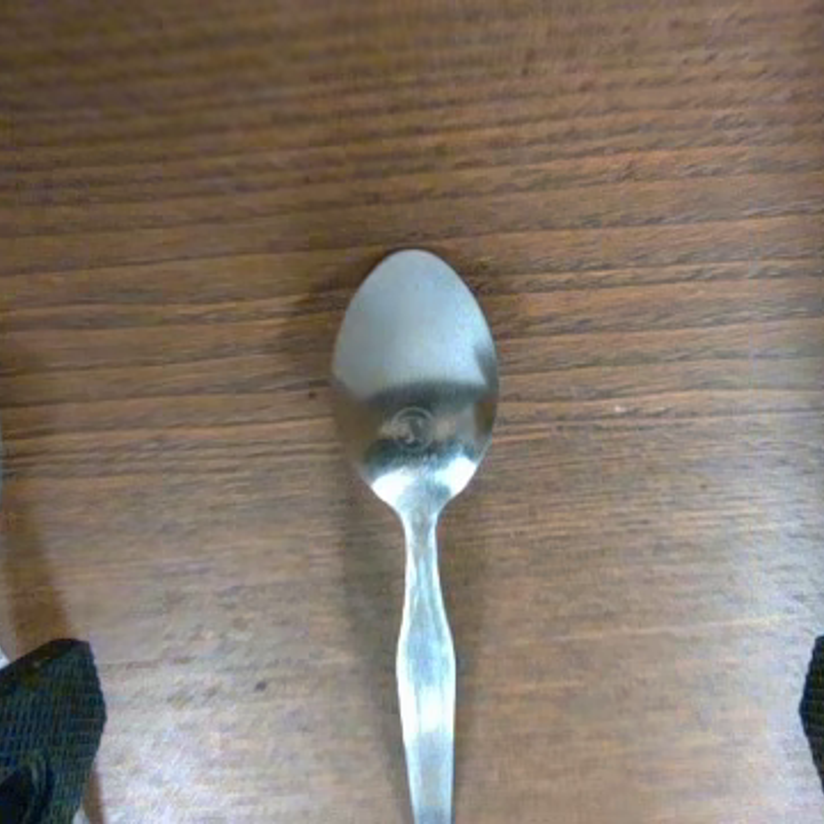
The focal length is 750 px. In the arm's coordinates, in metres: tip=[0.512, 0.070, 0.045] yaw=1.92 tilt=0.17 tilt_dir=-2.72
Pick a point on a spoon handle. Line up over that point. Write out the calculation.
Spoon handle: at (426, 653)
Spot straight below the gripper: (455, 517)
Offset right in the image ≈ -0.005 m
Offset up in the image ≈ -0.027 m
Image right, in the arm's axes = (cos(yaw), sin(yaw)) = (cos(1.92), sin(1.92)) = (-0.342, 0.940)
Image up, in the arm's axes = (-sin(yaw), cos(yaw)) = (-0.940, -0.342)
Move = offset right · image right + offset up · image up = -0.005 · (-0.342, 0.940) + (-0.027) · (-0.940, -0.342) = (0.027, 0.005) m
Target = tip + move = (0.512, 0.070) + (0.027, 0.005) = (0.539, 0.075) m
Distance to move = √(0.027² + 0.005²) = 0.027 m
Already lined up (within 0.02 m)? 0.027 ≥ 0.02, so no
